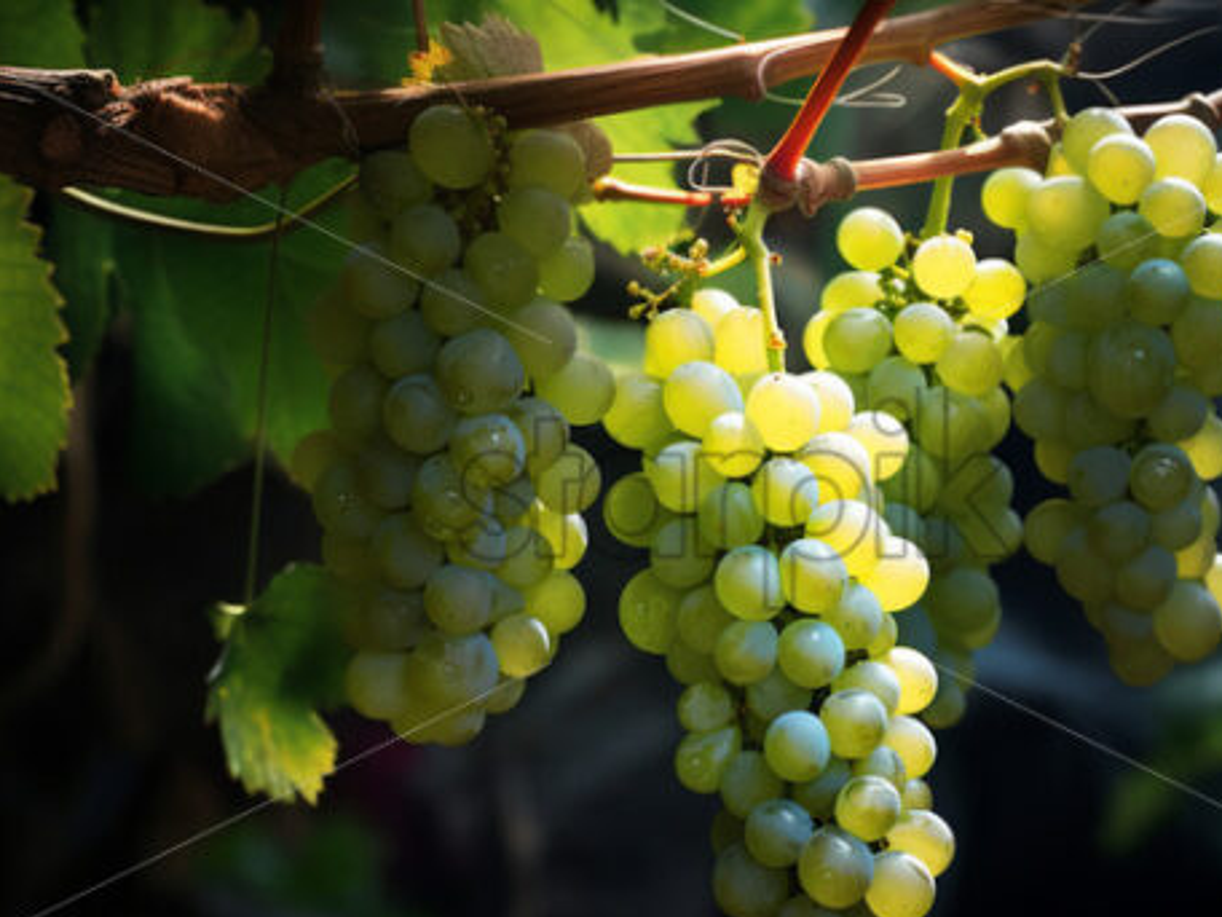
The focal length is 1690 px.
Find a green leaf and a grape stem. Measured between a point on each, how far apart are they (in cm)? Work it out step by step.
Green leaf: at (280, 687), depth ≈ 51.8 cm
Grape stem: at (765, 280), depth ≈ 47.0 cm
Gap in the image plane ≈ 18.9 cm
Depth gap = 51.8 - 47.0 = 4.8 cm
Distance = √(gap in the image plane² + depth gap²) = √(18.9² + 4.8²) = 19.5 cm
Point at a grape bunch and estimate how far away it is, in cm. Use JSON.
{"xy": [454, 422], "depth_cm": 43.8}
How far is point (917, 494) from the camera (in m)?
0.488
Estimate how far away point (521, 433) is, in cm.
44.1
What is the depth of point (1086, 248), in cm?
47.9
